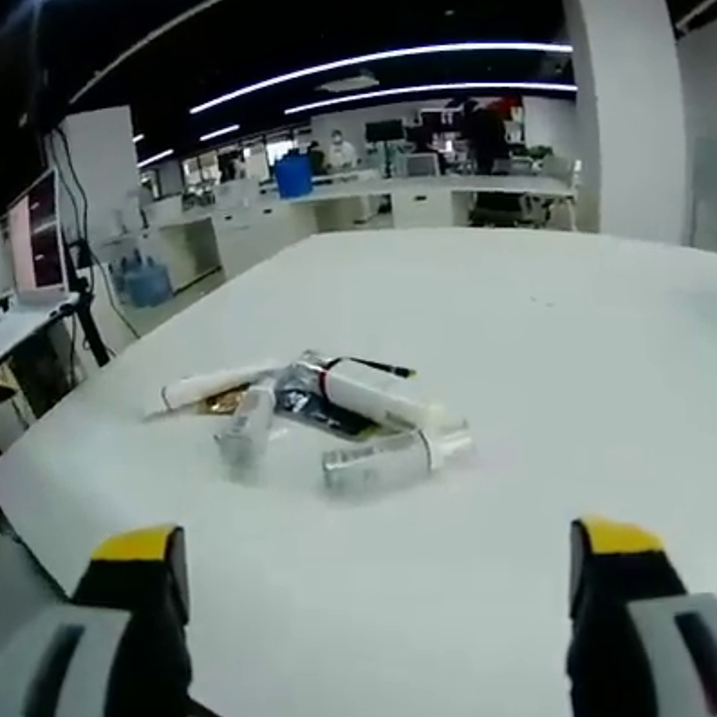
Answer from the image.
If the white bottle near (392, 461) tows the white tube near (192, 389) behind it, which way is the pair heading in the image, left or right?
right

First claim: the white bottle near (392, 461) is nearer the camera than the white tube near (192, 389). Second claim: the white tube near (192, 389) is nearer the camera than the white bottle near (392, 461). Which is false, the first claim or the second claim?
the second claim

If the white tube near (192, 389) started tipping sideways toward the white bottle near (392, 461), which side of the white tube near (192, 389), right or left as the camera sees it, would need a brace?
right

